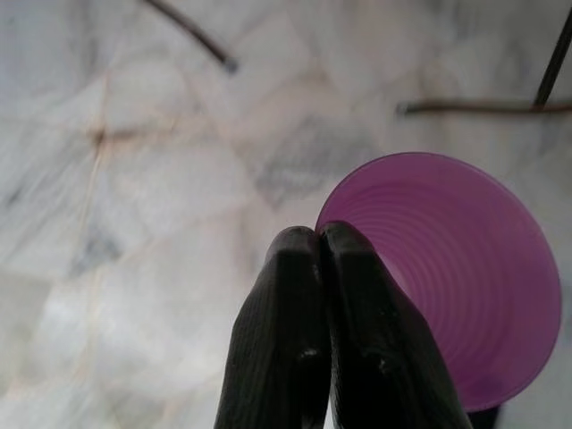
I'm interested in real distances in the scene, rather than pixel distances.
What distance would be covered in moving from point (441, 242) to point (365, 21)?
810 mm

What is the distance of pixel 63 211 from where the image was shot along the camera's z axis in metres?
0.76

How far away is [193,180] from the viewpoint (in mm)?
747

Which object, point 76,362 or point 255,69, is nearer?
point 76,362

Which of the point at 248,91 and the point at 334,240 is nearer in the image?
the point at 334,240

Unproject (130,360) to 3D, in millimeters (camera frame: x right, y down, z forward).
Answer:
(-300, 279, 685)

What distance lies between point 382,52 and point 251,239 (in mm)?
504

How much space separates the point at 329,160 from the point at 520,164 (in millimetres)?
416

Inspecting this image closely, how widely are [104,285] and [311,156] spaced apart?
491mm

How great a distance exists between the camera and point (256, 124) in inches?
30.35

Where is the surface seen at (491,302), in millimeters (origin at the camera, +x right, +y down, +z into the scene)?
(72, 31, 128)

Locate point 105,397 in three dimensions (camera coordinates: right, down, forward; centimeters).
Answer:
(-34.4, 34.4, 67.5)

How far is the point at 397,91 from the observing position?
0.78m

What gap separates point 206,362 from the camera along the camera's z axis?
0.67m

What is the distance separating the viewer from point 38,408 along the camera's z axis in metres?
0.68

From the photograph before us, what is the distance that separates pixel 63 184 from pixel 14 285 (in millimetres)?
228

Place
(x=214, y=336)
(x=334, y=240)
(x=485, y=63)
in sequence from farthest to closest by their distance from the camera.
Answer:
(x=485, y=63) > (x=214, y=336) > (x=334, y=240)

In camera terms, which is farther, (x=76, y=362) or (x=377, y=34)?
(x=377, y=34)

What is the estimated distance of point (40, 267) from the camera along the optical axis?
0.74m

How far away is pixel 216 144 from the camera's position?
2.505 ft

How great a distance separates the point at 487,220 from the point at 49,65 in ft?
3.28

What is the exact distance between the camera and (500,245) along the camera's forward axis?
0.13 metres

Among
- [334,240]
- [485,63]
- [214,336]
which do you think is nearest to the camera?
[334,240]
